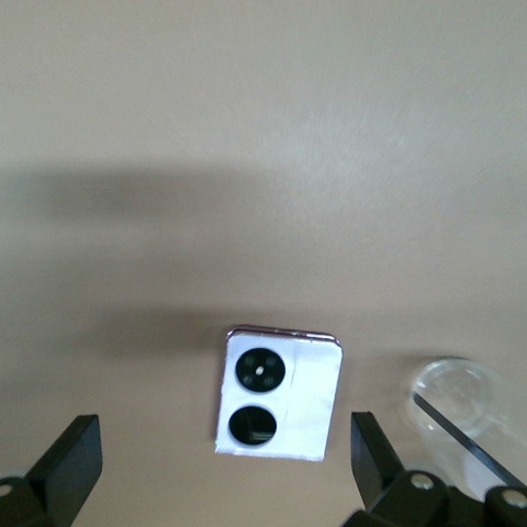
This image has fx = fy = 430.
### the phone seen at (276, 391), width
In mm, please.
74 mm.

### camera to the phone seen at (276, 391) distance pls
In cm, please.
27.4 cm.

